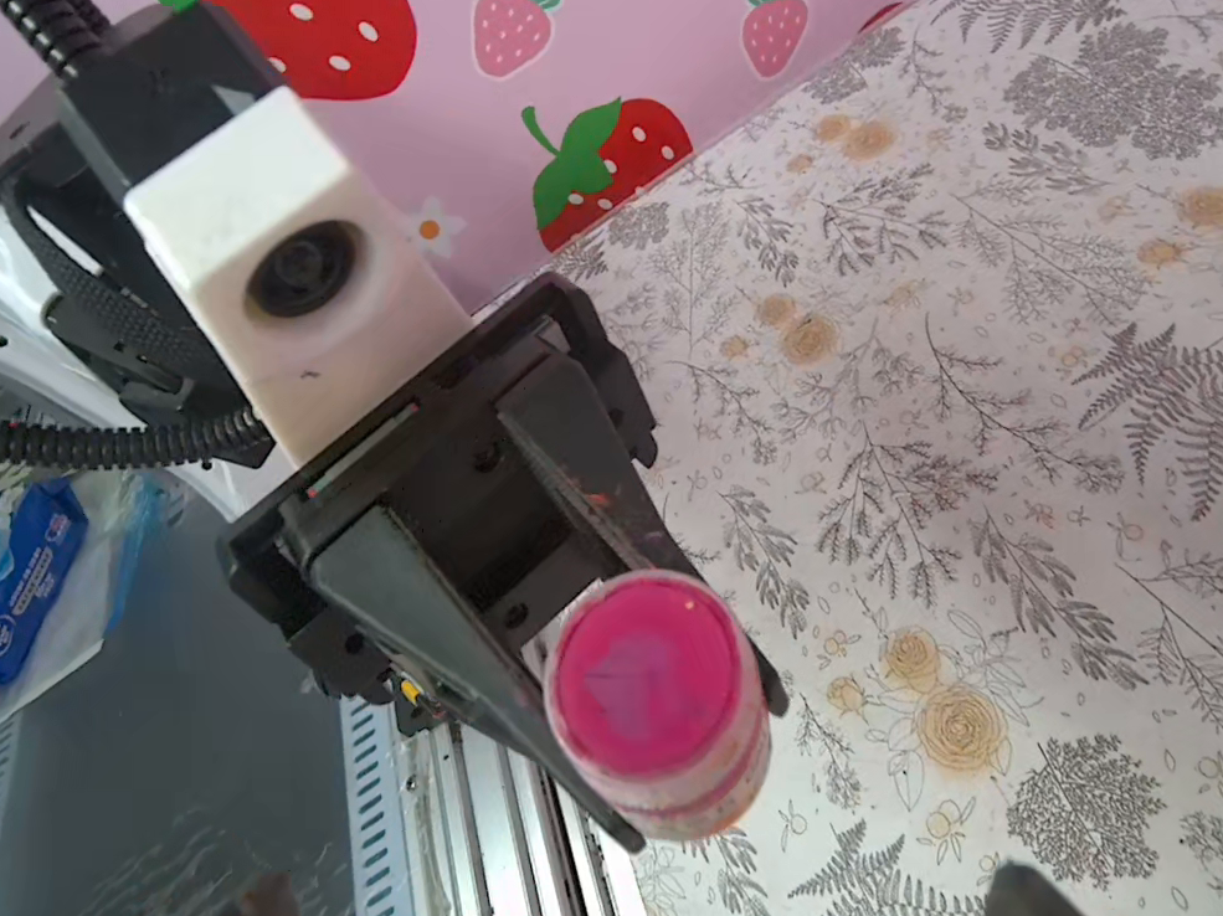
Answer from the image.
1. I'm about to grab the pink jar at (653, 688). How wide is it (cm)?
About 3 cm across.
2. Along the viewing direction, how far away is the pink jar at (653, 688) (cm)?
Depth: 13 cm.
